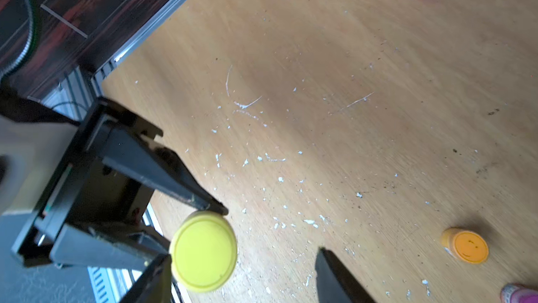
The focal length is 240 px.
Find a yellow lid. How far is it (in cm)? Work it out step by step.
Position in the image: (203, 248)
Edges: (169, 251), (236, 251)
Apparent size = 236 − 169 = 67 px
Real size ≈ 3.3 cm
Distance = focal length × real size / apparent size = 240 × 3.3 / 67 = 11.8 cm
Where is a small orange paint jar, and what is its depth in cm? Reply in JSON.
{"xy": [466, 245], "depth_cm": 27.3}
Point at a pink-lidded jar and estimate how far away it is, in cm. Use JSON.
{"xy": [520, 297], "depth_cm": 25.1}
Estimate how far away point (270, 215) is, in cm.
38.9
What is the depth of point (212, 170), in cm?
44.5
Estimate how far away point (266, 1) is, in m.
0.50
